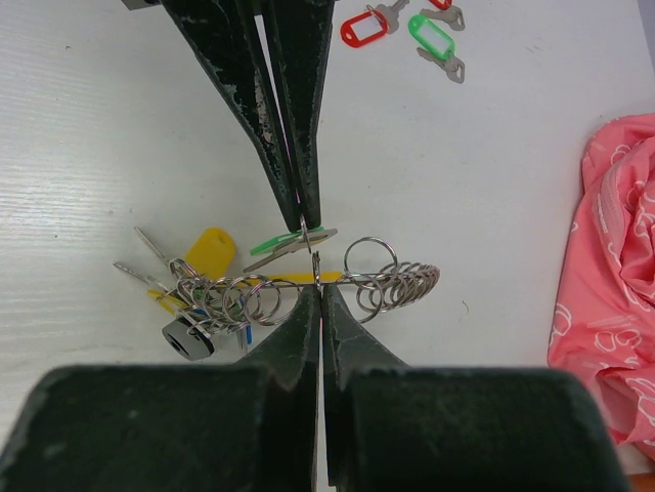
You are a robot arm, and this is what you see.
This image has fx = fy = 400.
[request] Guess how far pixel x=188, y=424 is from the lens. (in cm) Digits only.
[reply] 3.0
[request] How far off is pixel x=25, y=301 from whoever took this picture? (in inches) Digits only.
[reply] 7.6
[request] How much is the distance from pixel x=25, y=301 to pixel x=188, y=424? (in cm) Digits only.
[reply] 21.2
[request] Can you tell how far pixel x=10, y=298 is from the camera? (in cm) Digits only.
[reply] 19.0
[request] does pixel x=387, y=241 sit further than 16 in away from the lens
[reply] no
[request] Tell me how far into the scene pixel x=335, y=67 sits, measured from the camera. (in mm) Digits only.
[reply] 301
